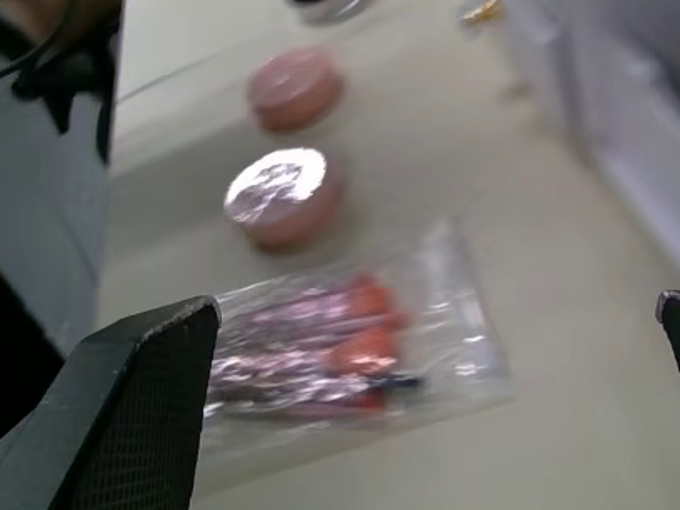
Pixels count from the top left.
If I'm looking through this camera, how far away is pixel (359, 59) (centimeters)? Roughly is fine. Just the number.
39

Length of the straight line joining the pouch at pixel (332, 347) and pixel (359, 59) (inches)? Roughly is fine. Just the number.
8

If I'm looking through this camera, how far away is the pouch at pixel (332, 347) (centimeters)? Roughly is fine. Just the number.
25

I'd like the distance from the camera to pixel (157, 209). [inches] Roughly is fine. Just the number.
15

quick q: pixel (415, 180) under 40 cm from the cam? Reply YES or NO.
YES

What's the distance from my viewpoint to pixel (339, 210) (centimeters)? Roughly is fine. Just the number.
30

